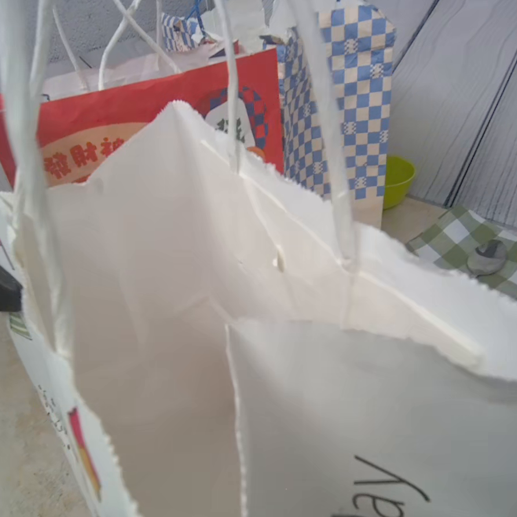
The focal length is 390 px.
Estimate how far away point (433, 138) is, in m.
0.563
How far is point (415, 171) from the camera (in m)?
0.549
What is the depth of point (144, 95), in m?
0.264
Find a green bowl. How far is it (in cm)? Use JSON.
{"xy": [400, 169], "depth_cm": 57.2}
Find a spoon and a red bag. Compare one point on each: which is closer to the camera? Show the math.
Spoon: pixel (489, 256), depth ≈ 44.2 cm
Red bag: pixel (87, 124), depth ≈ 26.4 cm
Compare the depths: 26.4 < 44.2
Closer: red bag
